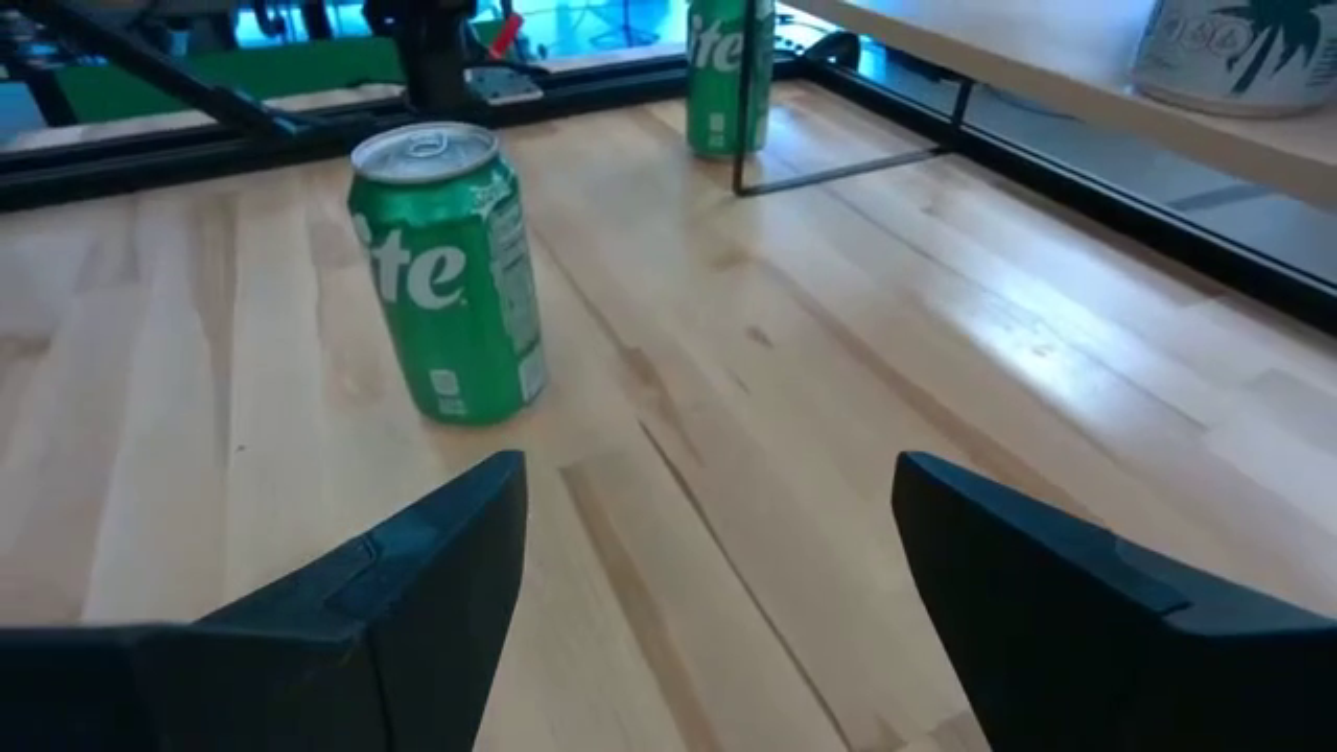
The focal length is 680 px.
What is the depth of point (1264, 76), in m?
0.20
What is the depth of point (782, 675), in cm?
22.5
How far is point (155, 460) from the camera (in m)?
0.30
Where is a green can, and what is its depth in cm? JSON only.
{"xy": [433, 195], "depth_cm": 24.3}
